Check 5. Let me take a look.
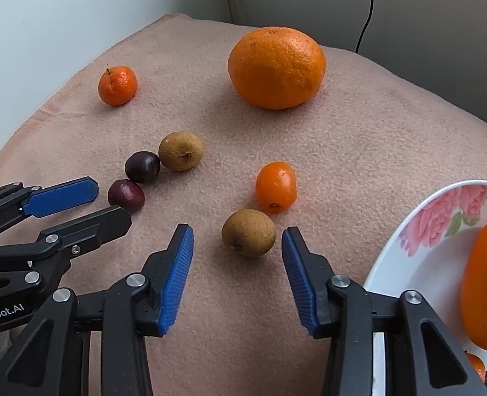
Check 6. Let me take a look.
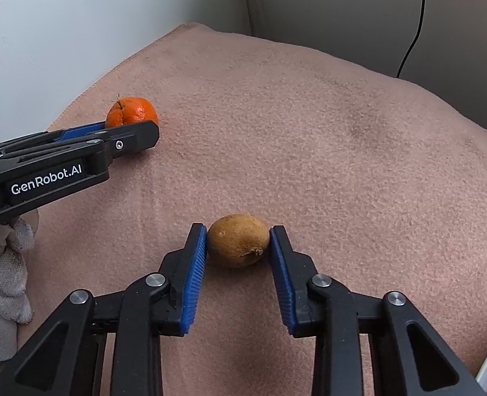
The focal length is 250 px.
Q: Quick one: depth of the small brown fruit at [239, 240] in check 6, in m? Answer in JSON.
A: {"value_m": 0.109}
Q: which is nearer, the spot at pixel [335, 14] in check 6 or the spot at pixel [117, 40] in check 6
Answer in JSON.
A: {"value": "spot at pixel [117, 40] in check 6"}
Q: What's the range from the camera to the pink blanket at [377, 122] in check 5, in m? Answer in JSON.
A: {"value_m": 0.163}
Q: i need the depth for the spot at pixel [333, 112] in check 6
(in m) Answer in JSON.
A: {"value_m": 0.162}
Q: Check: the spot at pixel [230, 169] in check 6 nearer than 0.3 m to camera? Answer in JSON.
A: {"value": true}
